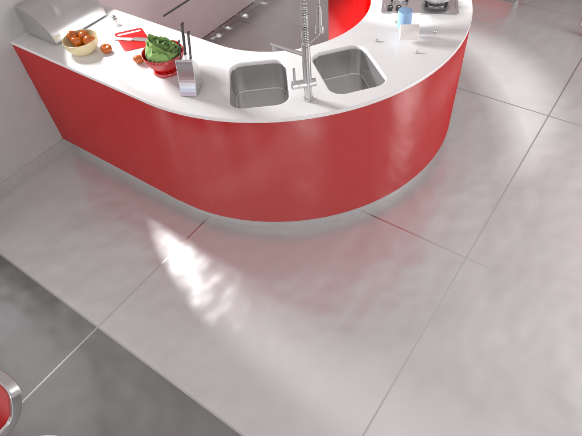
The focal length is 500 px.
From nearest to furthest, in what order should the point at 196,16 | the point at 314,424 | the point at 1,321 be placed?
the point at 314,424
the point at 1,321
the point at 196,16

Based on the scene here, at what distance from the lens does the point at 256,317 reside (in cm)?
276

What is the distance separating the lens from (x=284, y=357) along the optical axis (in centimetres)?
260

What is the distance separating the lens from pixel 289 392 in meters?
2.48

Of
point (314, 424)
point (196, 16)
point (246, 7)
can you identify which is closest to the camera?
point (314, 424)

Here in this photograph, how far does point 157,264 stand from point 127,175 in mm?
865

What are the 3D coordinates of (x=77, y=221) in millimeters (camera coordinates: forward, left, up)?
(3317, 1404, -21)

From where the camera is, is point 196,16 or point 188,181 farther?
point 196,16

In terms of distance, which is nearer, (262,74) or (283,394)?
(283,394)

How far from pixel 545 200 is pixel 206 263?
7.02ft

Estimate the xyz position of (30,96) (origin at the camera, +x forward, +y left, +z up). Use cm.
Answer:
(340, 176, 82)

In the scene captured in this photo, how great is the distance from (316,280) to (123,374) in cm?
114

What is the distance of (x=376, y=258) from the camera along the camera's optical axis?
2960 mm

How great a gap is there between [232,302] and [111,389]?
757 millimetres

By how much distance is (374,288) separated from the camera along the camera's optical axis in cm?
283

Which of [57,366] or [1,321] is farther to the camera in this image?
[1,321]

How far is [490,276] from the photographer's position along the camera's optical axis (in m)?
2.83

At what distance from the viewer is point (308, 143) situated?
8.55ft

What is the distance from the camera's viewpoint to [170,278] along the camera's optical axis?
297cm

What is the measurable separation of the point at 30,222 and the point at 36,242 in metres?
0.20

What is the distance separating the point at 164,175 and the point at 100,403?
135cm

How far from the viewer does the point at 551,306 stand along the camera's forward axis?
8.80 ft

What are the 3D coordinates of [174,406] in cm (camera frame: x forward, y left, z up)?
(247, 57, -93)
